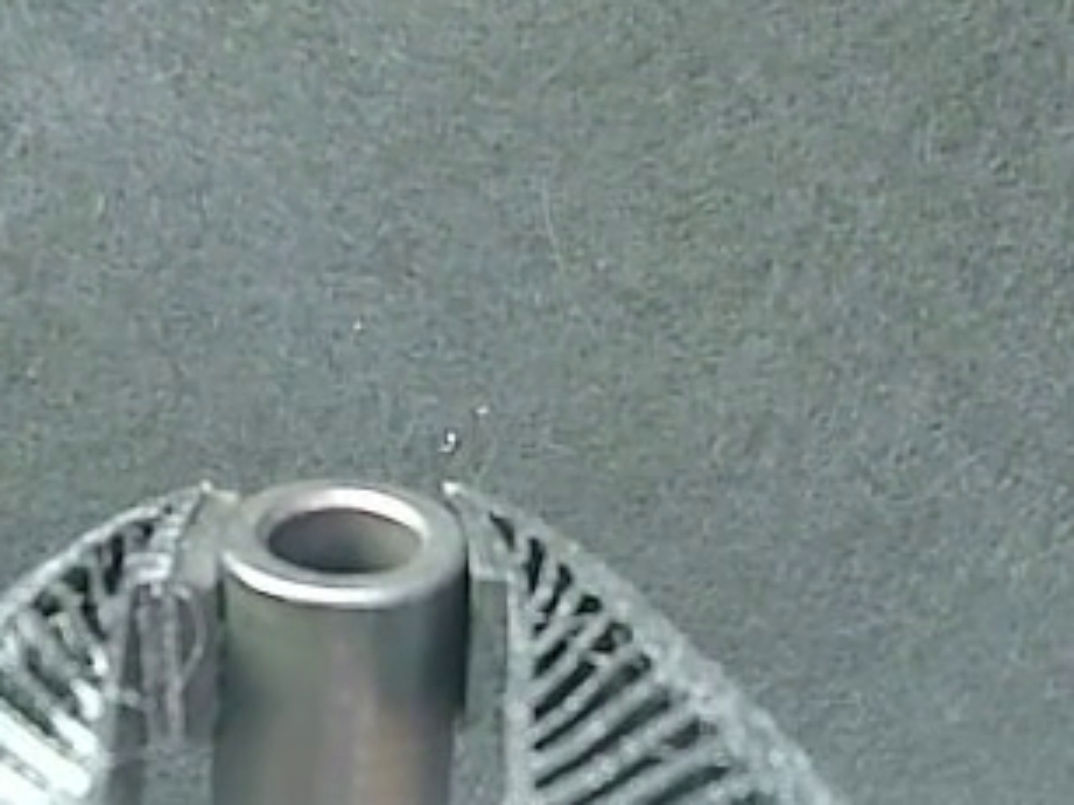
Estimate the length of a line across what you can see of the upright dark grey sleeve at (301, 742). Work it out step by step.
Actual size ≈ 1.9 cm
Edge pixels: (216, 740), (454, 748)
Apparent size = sqrt((454 - 216)^2 + (748 - 740)^2) = 238 px
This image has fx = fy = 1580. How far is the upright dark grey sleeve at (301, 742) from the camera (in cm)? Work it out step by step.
Depth = focal length * actual size / apparent size = 1580 * 1.9 / 238 = 12.6 cm
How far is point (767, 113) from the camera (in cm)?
22.1
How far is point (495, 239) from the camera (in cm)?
22.2
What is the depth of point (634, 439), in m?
0.215
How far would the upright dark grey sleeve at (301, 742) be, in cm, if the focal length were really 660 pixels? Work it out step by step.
Depth = focal length * actual size / apparent size = 660 * 1.9 / 238 = 5.3 cm
